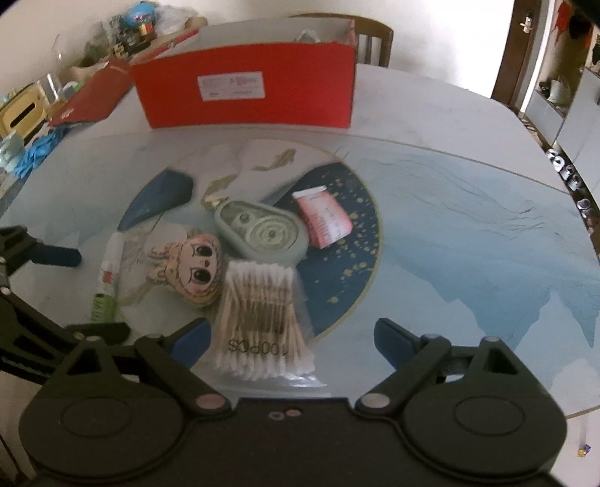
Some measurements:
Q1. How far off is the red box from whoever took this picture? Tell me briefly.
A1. I'd say 0.271 meters.

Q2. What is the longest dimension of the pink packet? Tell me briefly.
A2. 0.045 meters, roughly.

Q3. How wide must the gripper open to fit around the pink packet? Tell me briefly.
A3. I'd put it at 0.030 meters.

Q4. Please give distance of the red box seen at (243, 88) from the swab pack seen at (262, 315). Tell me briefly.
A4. About 0.254 meters.

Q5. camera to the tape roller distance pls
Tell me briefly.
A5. Maybe 0.205 meters.

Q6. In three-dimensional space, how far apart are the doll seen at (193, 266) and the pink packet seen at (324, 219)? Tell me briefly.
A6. Straight line: 0.096 meters.

